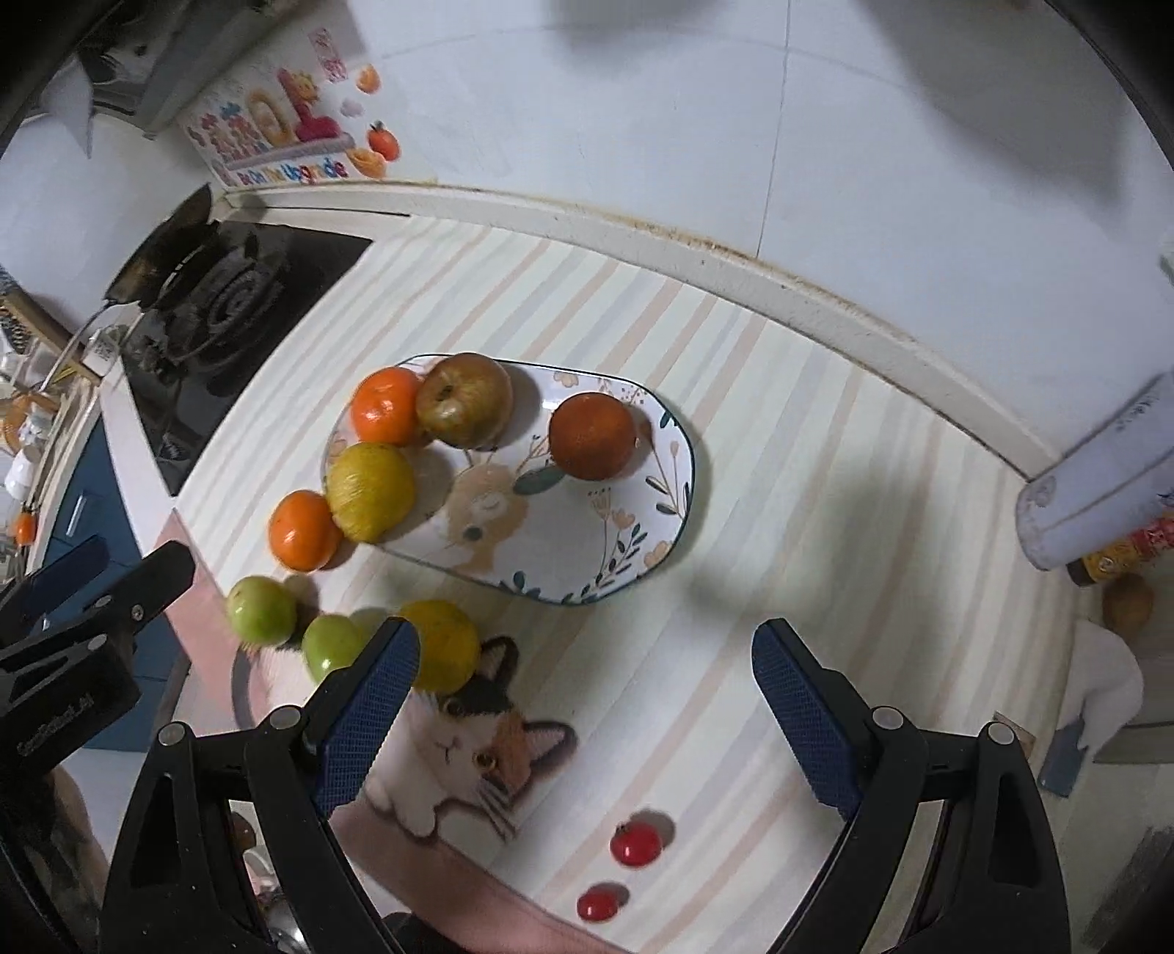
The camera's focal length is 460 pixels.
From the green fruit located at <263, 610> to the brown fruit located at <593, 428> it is 267 millimetres.
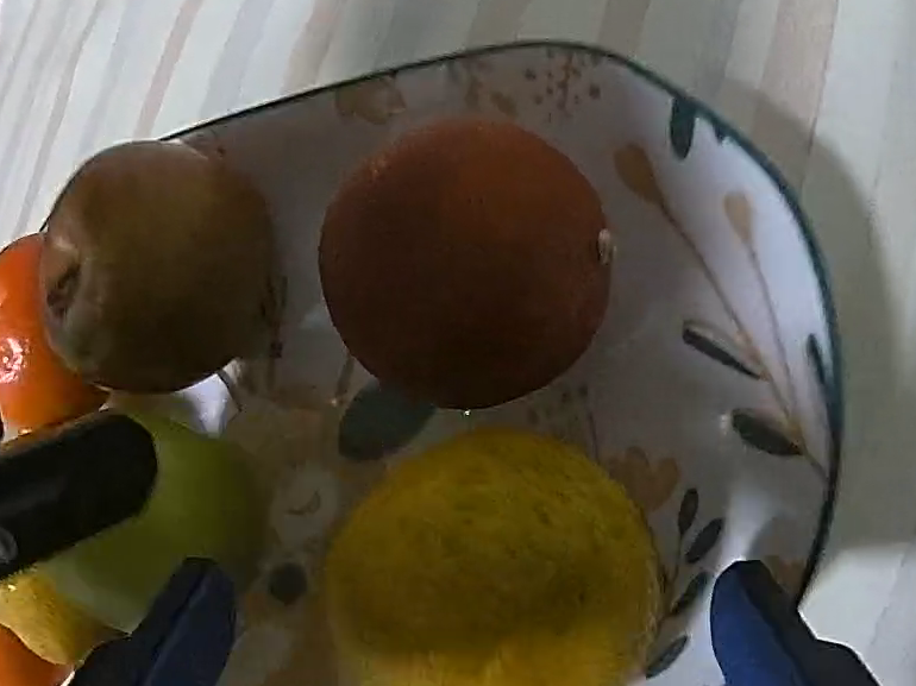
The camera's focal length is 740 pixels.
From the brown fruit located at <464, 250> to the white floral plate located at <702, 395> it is 58 millimetres.
